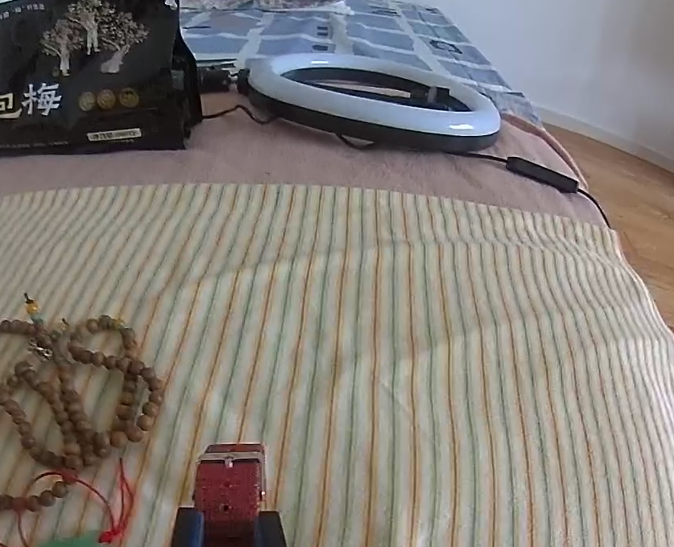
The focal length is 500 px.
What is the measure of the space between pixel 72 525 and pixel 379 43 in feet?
2.867

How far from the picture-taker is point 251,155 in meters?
0.383

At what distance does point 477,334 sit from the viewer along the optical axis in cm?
25.1

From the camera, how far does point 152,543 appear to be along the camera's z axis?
151 mm

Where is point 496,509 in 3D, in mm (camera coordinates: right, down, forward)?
(70, 91, 181)

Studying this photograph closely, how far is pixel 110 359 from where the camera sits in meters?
0.206

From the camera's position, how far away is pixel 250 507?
0.115 metres

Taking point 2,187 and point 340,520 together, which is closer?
point 340,520

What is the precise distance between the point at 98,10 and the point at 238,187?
7.78 inches

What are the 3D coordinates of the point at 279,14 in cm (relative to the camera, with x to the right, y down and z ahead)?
(-8.5, -55.9, 95.5)

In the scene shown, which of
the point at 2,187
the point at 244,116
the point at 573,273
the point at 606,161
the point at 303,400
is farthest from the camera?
the point at 606,161

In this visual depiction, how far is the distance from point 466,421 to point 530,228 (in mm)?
181

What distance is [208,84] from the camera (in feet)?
1.613

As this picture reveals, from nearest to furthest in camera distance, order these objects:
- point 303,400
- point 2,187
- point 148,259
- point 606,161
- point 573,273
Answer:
point 303,400 → point 148,259 → point 573,273 → point 2,187 → point 606,161

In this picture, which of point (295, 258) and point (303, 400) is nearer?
point (303, 400)

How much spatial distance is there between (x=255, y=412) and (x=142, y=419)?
0.156 ft

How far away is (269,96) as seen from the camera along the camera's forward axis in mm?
423

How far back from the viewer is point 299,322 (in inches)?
9.56

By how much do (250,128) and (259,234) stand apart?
17.2cm

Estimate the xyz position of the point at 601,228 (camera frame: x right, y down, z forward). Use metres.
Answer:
(0.212, -0.047, 0.357)

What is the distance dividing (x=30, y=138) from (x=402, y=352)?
363mm

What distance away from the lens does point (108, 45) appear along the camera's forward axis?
0.345 meters

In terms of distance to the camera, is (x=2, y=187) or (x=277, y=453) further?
(x=2, y=187)
